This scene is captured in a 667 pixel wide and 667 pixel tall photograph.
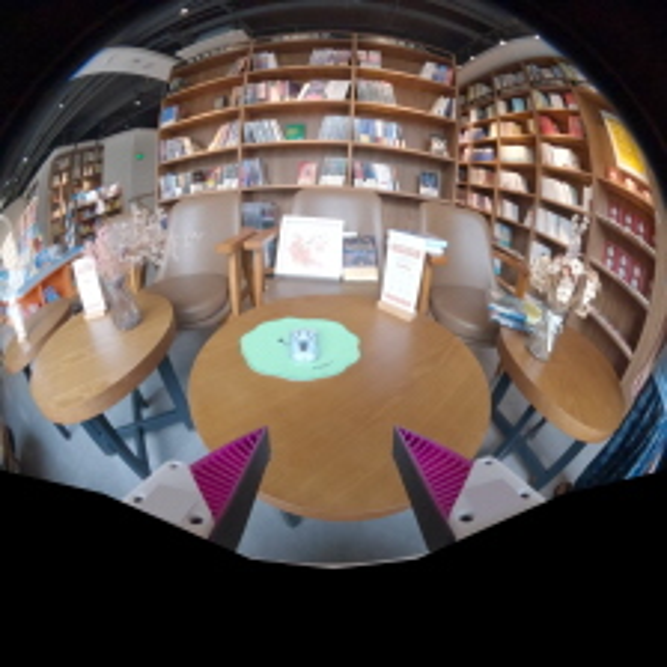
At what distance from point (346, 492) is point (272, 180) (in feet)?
7.906

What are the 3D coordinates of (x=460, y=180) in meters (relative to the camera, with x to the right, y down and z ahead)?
(2.138, -2.581, 3.465)

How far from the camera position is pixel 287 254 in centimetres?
113.9

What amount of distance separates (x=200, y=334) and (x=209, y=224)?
696 millimetres

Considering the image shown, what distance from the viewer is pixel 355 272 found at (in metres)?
1.147

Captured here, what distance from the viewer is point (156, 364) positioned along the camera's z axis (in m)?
0.500

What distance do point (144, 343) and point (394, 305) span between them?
65.6 cm

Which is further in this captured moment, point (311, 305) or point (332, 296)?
point (332, 296)

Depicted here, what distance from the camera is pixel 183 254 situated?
45.90 inches

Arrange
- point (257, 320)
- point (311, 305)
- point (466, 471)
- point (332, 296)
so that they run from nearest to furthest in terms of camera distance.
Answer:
1. point (466, 471)
2. point (257, 320)
3. point (311, 305)
4. point (332, 296)

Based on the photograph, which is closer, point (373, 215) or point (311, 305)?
point (311, 305)

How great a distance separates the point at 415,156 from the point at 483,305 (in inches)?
62.69

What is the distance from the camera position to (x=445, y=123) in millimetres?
1535

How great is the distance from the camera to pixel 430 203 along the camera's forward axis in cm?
115.8

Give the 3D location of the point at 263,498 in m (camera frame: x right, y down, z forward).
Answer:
(-0.095, 0.224, 0.290)

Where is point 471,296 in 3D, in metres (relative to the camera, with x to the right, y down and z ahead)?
(0.666, -0.175, 1.125)

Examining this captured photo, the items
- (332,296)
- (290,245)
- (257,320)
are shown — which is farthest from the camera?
(290,245)

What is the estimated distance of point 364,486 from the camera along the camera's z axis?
29.9 cm

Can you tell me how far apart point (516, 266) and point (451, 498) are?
4.690 ft

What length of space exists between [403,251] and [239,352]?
1.488 ft

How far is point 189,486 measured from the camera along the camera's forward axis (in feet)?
0.257

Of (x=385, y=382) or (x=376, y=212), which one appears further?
(x=376, y=212)

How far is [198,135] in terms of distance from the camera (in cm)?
163.6
